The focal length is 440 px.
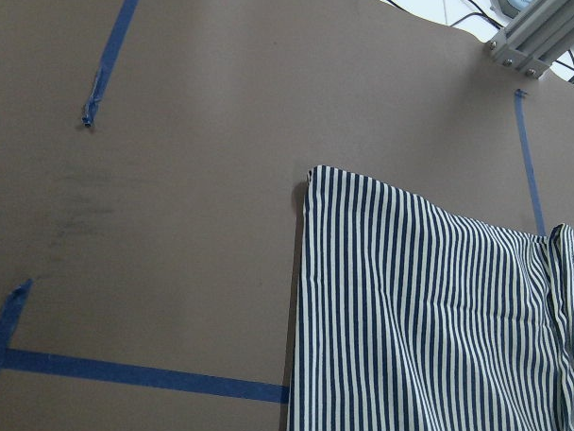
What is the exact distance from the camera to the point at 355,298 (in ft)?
1.001

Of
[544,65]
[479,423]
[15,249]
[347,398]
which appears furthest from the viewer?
[544,65]

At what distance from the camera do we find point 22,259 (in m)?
0.248

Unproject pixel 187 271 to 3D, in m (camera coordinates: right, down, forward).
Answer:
(-0.063, 0.035, 0.277)

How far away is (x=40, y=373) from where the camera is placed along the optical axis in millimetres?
228

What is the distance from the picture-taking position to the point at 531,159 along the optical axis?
0.446 meters

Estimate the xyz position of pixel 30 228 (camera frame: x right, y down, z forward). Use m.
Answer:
(-0.149, 0.007, 0.257)

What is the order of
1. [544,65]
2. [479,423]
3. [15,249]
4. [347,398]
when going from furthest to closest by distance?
1. [544,65]
2. [479,423]
3. [347,398]
4. [15,249]

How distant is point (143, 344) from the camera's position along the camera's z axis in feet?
0.824

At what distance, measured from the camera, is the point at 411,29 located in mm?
465

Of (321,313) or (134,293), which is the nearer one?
(134,293)

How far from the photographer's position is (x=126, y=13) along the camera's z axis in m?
0.346

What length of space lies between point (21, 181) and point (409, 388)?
0.275 metres

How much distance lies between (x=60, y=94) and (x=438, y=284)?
30.0cm

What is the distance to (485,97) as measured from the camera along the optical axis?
0.460 m

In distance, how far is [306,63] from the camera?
39.1 cm

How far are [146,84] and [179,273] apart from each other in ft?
0.478

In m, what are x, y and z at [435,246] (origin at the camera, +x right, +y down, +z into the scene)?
(0.115, 0.024, 0.339)

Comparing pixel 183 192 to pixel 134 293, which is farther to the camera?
pixel 183 192

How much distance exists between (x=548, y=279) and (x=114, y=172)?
0.364 m

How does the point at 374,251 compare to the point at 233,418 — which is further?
the point at 374,251

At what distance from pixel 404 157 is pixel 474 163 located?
0.079 metres

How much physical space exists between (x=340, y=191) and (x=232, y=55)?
0.482 ft
